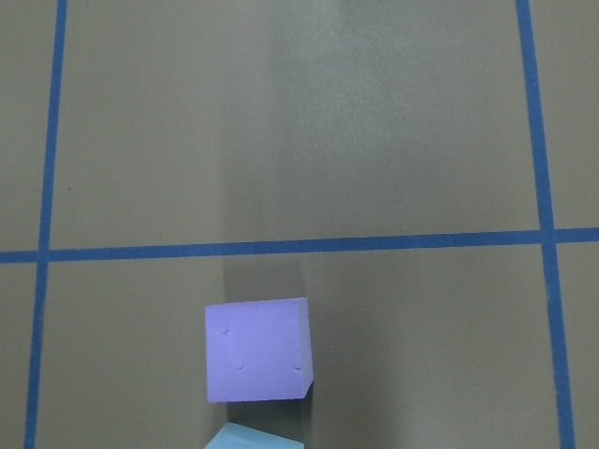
- I'd like the distance from the camera to the spot at 177,39.
- 384 mm
- If I'm looking through this camera, how far away is the spot at 354,360?
- 325 mm
- The spot at 177,39 is how far from the spot at 354,360?
- 311 mm
- Distance of the spot at 443,332 from the lens?
- 321 mm
- Not the pixel distance, the real one: how far is the spot at 556,361 from the spot at 475,298?
- 69 mm
